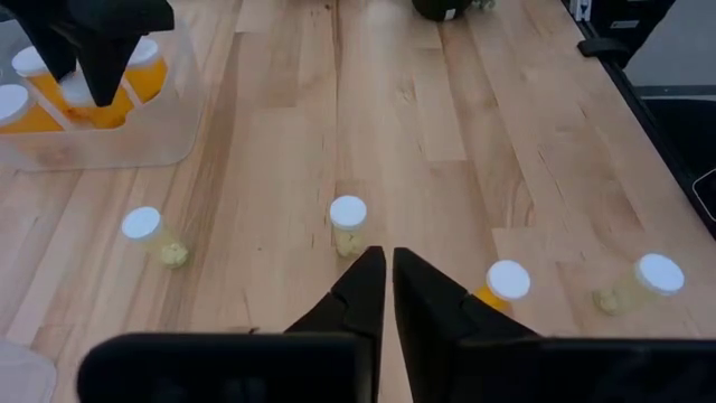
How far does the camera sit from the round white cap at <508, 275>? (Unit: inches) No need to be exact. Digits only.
9
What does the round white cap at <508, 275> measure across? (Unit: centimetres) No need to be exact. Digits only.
3
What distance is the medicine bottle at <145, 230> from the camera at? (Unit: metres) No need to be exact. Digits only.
0.26
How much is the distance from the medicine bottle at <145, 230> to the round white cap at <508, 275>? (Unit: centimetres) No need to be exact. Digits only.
25
